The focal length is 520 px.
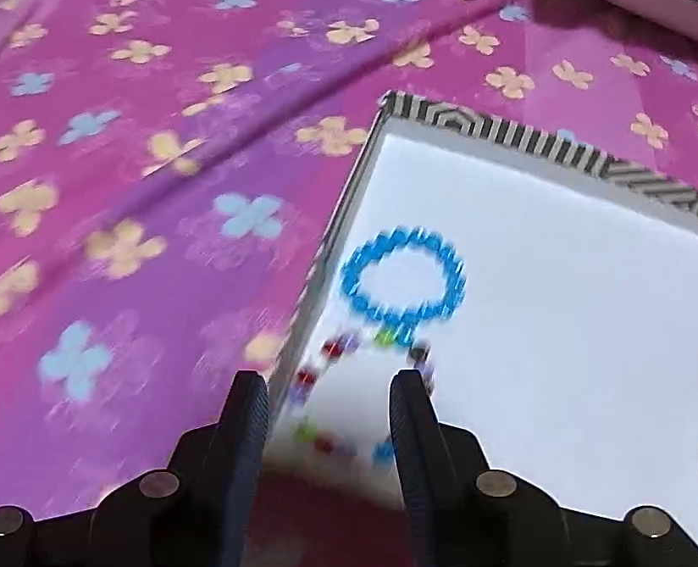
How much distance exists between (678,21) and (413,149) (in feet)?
1.238

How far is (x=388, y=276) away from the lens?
0.901 feet

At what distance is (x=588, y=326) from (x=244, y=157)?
0.749 feet

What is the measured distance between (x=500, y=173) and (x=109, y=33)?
1.145ft

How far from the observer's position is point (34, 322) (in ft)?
0.791

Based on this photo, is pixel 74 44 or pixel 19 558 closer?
pixel 19 558

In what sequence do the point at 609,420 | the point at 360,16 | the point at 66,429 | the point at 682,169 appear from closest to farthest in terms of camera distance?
1. the point at 66,429
2. the point at 609,420
3. the point at 682,169
4. the point at 360,16

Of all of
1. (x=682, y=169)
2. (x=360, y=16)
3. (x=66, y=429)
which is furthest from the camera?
(x=360, y=16)

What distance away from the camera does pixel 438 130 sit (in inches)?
12.49

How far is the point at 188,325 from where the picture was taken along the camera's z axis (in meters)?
0.252

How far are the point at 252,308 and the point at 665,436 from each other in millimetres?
232

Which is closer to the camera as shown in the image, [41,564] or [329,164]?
[41,564]

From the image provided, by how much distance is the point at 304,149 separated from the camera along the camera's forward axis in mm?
322

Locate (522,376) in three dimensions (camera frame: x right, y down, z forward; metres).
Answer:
(0.087, 0.048, 0.250)

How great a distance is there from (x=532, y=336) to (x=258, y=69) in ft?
0.873

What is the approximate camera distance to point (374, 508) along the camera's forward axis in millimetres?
215

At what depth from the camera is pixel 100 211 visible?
0.270 meters

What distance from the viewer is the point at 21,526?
6.5 cm

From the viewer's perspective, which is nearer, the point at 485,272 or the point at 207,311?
the point at 207,311

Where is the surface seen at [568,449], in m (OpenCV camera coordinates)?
(0.108, 0.082, 0.231)

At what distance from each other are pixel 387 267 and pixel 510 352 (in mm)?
79

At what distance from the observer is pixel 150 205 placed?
0.283 meters

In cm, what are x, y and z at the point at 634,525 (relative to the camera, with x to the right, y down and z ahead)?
(4.6, 3.9, 6.8)
